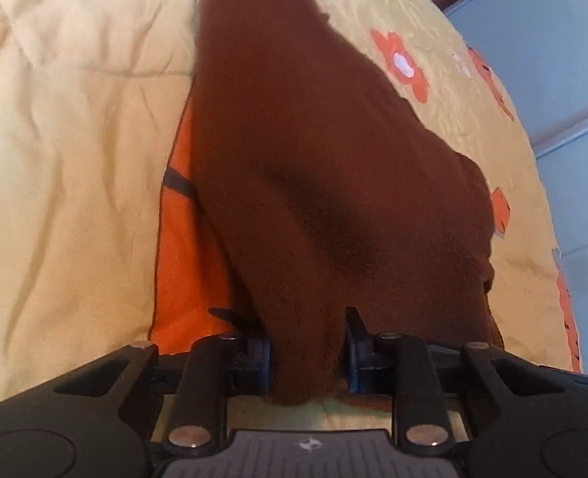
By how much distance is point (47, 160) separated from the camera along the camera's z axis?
5.24 inches

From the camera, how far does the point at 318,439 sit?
6.1 centimetres

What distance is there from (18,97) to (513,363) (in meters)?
0.19

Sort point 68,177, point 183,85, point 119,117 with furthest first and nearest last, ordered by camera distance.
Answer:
point 183,85 → point 119,117 → point 68,177

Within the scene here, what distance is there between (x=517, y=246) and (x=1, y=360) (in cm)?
51.5

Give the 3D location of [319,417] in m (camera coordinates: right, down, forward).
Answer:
(0.011, 0.080, 0.167)

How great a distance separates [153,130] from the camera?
0.560ft

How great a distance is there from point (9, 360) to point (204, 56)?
0.16 metres

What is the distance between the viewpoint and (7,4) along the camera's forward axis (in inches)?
5.12

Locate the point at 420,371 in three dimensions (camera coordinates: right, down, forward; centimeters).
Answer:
(2.8, 3.0, 8.3)

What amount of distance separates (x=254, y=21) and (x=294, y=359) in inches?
6.80

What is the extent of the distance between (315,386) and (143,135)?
4.97 inches

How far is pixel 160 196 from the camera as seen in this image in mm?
163

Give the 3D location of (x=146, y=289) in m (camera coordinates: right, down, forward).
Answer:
(-0.056, 0.019, 0.146)

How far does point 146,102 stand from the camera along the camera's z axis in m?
0.17

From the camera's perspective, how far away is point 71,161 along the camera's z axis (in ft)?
0.46

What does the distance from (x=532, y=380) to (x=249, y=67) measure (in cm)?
17.5

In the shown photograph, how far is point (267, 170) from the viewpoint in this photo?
0.17 meters

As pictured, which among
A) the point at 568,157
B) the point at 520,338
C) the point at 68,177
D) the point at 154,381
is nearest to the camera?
the point at 154,381

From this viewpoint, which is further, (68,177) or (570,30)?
(570,30)

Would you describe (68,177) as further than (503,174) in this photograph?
No

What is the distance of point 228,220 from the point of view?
156 millimetres

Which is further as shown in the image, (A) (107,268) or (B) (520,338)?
(B) (520,338)
